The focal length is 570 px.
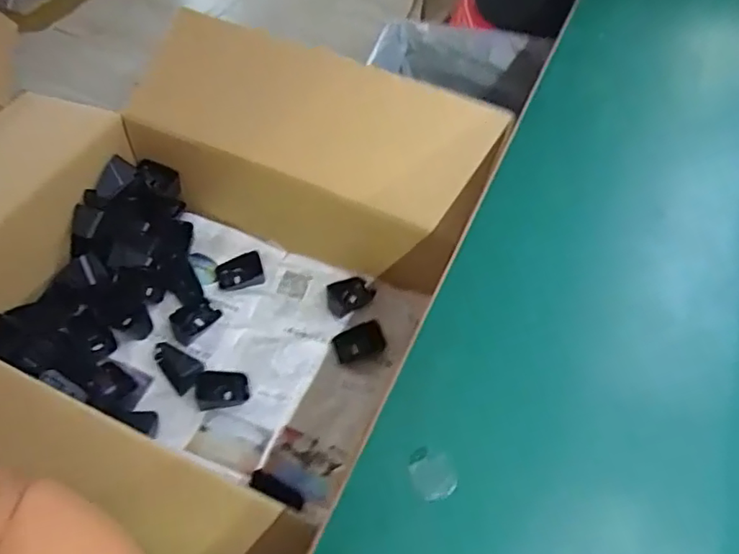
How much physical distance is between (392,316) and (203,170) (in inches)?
13.12

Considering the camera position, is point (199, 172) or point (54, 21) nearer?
point (199, 172)

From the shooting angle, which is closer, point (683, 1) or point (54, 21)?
point (683, 1)

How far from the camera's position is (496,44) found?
0.97 m

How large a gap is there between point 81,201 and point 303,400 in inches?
16.51

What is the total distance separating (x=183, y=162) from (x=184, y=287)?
0.18m

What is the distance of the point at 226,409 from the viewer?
70.8 centimetres

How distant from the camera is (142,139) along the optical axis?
78.8 cm

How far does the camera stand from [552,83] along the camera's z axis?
2.230 ft

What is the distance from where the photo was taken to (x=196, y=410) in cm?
70.9

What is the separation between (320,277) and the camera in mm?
827

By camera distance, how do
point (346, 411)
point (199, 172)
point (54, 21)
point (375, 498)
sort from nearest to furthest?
point (375, 498) < point (346, 411) < point (199, 172) < point (54, 21)

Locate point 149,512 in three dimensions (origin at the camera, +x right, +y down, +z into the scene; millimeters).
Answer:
(-195, 208, 493)

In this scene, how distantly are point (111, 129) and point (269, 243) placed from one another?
265 mm

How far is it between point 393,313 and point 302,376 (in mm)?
147

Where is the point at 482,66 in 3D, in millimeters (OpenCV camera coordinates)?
(196, -367, 994)

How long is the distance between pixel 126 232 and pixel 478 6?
97.4 centimetres

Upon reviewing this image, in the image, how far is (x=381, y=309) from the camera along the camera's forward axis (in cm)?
77.5

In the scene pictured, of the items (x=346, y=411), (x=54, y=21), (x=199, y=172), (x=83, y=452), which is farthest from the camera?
(x=54, y=21)

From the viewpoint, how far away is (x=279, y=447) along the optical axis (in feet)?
2.21

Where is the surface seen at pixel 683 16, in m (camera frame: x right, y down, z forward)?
(0.406, -0.337, 0.745)

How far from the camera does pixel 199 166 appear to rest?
78.3cm

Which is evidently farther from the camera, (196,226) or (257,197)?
(196,226)
